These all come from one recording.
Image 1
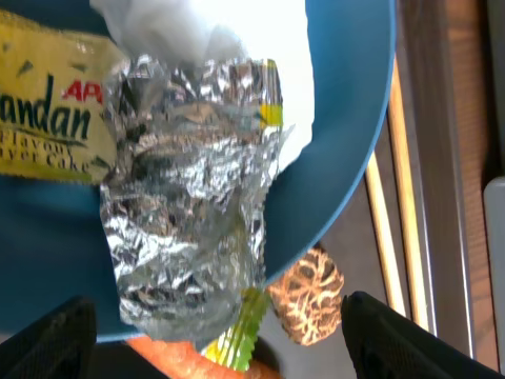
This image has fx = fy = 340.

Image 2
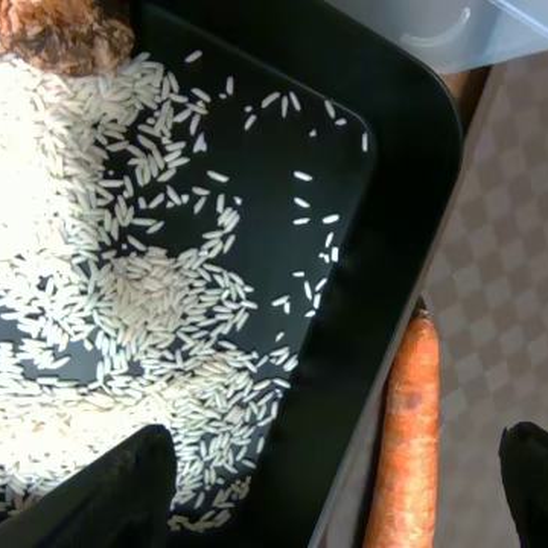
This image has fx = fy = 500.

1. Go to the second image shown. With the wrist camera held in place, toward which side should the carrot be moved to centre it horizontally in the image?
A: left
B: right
A: left
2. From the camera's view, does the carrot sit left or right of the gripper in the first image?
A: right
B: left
B: left
